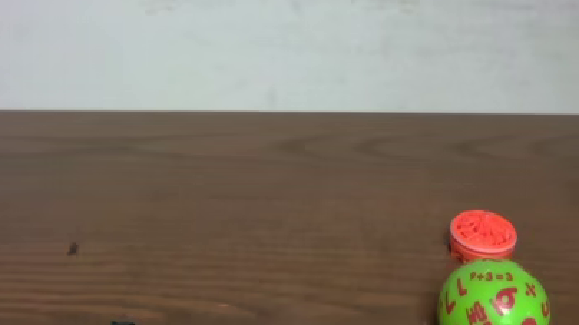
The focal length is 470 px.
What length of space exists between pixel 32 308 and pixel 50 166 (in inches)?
8.40

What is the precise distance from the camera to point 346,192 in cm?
45.2

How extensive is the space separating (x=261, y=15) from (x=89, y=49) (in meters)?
0.216

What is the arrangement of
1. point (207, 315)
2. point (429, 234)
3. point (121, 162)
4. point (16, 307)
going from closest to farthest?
point (207, 315)
point (16, 307)
point (429, 234)
point (121, 162)

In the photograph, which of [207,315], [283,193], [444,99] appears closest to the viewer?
[207,315]

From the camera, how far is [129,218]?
43.5 cm

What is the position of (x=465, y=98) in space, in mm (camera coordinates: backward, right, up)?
(-592, 231, 85)

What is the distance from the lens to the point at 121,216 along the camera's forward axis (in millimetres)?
438

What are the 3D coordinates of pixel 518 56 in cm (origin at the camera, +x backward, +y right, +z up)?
(-55.9, 28.8, 13.5)

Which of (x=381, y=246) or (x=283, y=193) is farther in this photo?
(x=283, y=193)

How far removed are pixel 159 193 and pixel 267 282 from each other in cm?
16.9

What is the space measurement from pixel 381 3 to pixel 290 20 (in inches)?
4.36

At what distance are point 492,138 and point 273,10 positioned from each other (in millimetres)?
303

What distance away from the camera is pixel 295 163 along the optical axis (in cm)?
50.5

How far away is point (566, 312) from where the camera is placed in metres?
0.302

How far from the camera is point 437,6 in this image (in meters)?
0.541

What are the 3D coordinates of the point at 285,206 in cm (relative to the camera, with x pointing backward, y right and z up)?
(-43.6, -0.2, -4.1)

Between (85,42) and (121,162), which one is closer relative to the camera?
(121,162)

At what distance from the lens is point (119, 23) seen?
0.590m

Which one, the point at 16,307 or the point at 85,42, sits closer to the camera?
the point at 16,307

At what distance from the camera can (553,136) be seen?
53.3cm

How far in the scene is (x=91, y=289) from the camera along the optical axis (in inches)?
14.08

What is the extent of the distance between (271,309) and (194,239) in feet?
0.350
